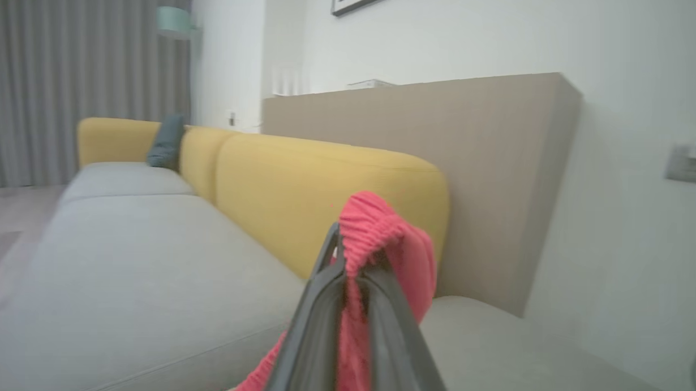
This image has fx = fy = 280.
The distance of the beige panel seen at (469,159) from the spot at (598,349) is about 63 centimetres.
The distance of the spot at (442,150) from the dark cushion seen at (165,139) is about 202 centimetres.
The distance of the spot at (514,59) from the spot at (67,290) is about 128 centimetres.
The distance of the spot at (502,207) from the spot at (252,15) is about 188 centimetres.
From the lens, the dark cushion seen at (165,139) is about 201 centimetres away.
